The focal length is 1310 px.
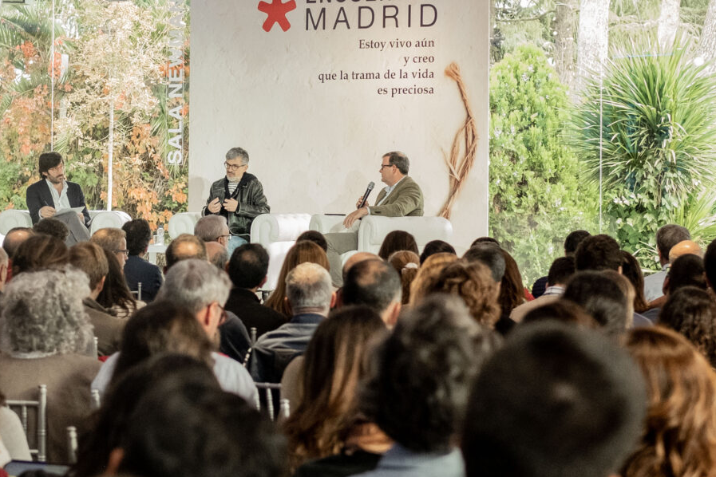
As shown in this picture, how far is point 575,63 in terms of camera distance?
1299 centimetres

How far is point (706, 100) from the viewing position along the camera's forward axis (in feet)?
41.1

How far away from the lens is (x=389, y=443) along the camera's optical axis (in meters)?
2.63

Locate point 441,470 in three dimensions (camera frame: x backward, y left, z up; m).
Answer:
(-2.12, -0.13, -0.37)

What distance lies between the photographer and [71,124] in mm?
14567

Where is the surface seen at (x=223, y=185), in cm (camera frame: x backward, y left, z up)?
(-1040, 107, 42)

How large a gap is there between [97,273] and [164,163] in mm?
9054

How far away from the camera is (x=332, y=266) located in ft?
31.5

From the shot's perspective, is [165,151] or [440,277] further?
[165,151]

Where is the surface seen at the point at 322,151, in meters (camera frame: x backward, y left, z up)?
(-11.53, 0.32, 0.76)

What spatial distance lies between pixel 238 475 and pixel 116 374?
5.71 ft

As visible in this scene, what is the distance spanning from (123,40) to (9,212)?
4479 mm

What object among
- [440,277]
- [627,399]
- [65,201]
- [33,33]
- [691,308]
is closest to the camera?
[627,399]

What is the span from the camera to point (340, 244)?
9885 millimetres

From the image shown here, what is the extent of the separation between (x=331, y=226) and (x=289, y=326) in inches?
240

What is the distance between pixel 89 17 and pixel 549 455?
1393cm

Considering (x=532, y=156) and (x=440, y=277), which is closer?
(x=440, y=277)

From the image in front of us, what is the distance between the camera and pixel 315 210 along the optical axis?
1151 cm

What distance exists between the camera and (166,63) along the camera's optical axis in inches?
572

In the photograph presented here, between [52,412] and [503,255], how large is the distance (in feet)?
7.83

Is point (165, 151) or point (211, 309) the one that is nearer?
point (211, 309)

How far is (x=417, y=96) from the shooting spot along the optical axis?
11.2 meters

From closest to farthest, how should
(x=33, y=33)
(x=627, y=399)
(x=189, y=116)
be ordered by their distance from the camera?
1. (x=627, y=399)
2. (x=189, y=116)
3. (x=33, y=33)
